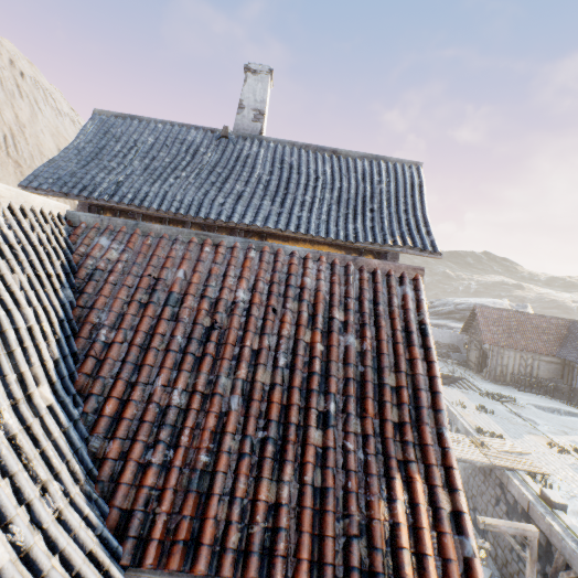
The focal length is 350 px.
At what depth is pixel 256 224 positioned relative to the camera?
26.7 feet

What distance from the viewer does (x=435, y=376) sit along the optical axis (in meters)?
4.45

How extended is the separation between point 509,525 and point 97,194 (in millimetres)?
14029

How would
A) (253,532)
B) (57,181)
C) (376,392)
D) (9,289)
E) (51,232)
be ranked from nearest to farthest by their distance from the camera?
(253,532)
(9,289)
(376,392)
(51,232)
(57,181)

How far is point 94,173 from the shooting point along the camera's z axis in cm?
863

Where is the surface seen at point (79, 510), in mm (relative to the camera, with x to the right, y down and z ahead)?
(-1718, 1801, 3018)

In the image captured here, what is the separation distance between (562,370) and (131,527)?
34.9 m

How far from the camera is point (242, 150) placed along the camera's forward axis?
33.2ft

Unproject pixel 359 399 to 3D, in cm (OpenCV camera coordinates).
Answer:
(81, 127, 422)

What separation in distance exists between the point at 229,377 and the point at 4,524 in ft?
7.14

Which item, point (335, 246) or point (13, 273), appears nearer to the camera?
point (13, 273)

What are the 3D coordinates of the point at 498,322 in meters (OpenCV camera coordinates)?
(18.08, 2.79, 31.12)

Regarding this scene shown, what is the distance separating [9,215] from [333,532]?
189 inches

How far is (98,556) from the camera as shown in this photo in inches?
113

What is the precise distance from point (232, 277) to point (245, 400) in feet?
5.62

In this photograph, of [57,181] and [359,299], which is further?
[57,181]

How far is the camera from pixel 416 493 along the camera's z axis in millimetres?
3660

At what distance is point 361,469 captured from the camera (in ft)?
12.4

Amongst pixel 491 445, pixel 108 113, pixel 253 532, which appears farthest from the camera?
pixel 491 445

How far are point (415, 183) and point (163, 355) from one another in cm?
878

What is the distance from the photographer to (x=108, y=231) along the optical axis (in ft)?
17.1

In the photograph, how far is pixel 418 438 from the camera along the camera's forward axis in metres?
4.05

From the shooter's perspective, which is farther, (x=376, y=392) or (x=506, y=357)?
(x=506, y=357)
